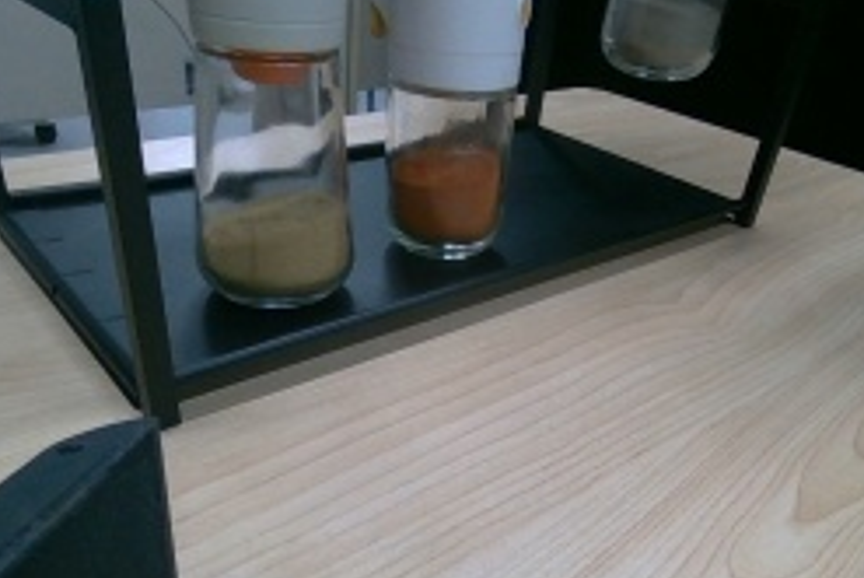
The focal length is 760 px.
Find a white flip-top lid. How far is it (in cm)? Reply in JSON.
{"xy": [243, 22], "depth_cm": 27.6}
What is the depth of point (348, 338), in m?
0.352
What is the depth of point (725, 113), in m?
1.007
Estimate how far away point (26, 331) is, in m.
0.342
